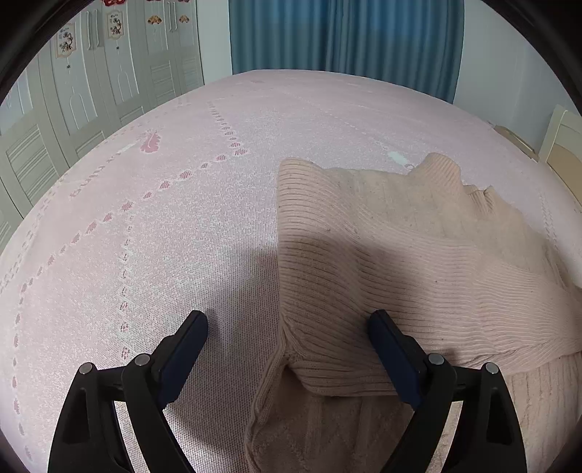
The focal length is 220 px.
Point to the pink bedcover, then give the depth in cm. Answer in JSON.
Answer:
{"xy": [163, 237], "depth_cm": 16.0}

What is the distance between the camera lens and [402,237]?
0.481 feet

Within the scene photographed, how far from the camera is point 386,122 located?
0.341 metres

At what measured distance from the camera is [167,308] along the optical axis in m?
0.123

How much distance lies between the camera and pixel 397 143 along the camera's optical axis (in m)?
0.279

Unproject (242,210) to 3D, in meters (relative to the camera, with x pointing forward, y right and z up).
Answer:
(0.177, -0.037, 0.034)

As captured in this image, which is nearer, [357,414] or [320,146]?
[357,414]

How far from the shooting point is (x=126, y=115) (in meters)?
0.988

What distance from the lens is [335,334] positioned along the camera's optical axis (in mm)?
101

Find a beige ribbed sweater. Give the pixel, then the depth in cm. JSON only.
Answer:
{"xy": [400, 237], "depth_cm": 14.7}

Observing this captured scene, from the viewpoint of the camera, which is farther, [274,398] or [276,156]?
[276,156]

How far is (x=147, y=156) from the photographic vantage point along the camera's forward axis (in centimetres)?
26.5

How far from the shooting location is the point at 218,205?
0.596ft

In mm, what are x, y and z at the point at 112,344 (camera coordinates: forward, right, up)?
(103, -115, -60)

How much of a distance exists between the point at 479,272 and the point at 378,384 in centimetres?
11.7

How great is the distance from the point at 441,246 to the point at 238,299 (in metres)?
0.150

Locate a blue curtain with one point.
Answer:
(346, 32)

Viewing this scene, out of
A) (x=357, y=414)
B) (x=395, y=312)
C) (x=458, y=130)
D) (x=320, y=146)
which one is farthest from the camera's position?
(x=458, y=130)

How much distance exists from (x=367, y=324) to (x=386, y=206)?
0.103 metres

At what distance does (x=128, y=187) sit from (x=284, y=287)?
0.779 ft
